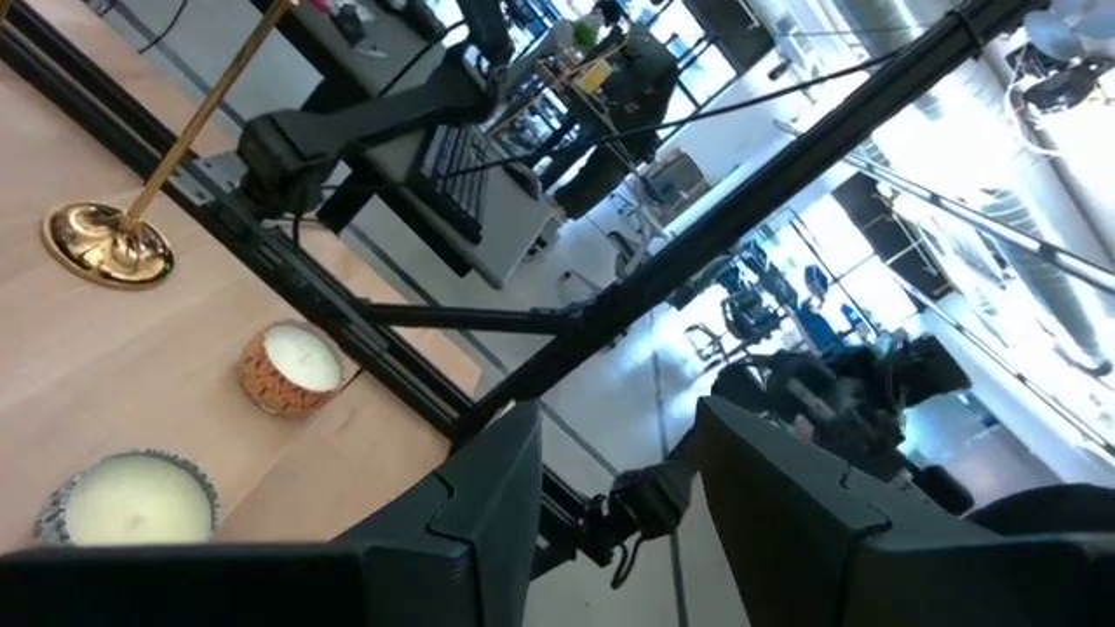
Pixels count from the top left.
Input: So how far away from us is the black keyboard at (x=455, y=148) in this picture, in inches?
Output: 43.6
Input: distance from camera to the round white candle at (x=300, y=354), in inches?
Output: 14.6
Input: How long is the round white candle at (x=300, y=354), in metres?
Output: 0.057
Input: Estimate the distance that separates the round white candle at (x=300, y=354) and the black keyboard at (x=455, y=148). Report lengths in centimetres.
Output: 81.9
